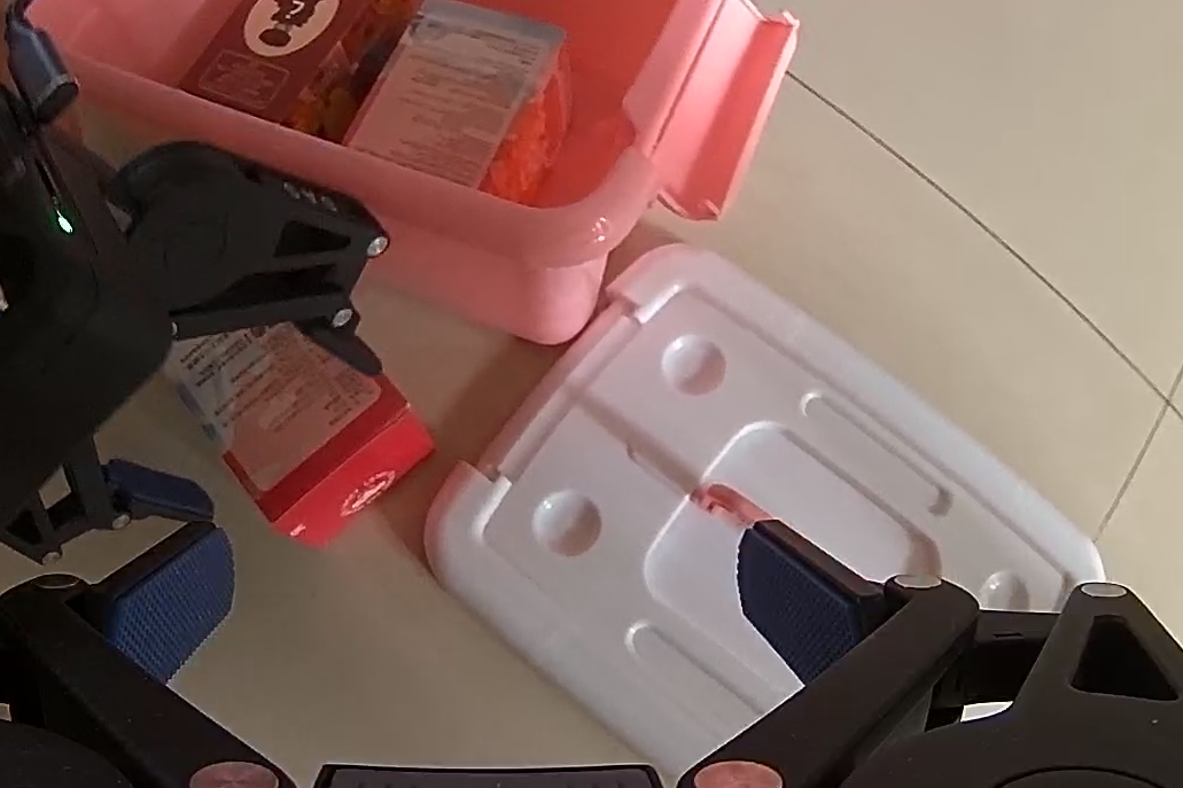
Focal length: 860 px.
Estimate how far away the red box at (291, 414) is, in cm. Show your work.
Real size ≈ 6.2 cm
Opposite edges: (227, 462), (353, 370)
Apparent size = sqrt((353 - 227)^2 + (462 - 370)^2) = 156 px
Depth = focal length * real size / apparent size = 860 * 6.2 / 156 = 34.2 cm
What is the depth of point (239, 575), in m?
0.368
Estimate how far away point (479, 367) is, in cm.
39.3
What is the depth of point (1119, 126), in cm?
41.0
